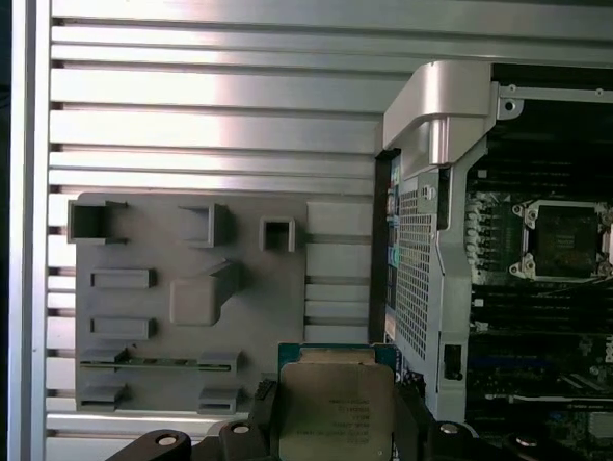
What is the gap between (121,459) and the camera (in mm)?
93

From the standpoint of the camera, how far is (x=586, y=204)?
376mm

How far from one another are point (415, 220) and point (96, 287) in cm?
29.9

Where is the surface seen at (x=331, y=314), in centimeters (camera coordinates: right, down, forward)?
(2.5, 8.2, 40.0)

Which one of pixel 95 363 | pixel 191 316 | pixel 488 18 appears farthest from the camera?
pixel 488 18

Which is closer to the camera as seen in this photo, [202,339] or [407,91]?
[407,91]

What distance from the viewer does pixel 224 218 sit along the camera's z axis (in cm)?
38.7

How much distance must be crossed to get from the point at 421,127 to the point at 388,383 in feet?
0.538

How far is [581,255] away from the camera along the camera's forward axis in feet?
1.233

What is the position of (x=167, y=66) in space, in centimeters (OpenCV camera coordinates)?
(-13.3, -15.7, 39.6)

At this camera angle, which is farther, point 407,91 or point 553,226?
point 553,226

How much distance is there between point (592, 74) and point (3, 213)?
58.17 inches

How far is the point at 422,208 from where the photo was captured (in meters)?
0.242

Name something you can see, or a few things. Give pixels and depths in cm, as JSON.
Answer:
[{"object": "cpu", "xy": [334, 399], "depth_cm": 15.2}, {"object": "empty socket", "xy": [562, 240], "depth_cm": 37.6}, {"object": "grey fixture plate", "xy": [189, 295], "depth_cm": 25.3}, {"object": "case wall", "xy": [437, 118], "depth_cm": 23.3}]

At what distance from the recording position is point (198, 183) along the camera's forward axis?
1.304ft

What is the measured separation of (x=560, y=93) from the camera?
0.227 meters

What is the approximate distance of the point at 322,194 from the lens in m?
0.398

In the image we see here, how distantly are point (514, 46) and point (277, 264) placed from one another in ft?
1.020
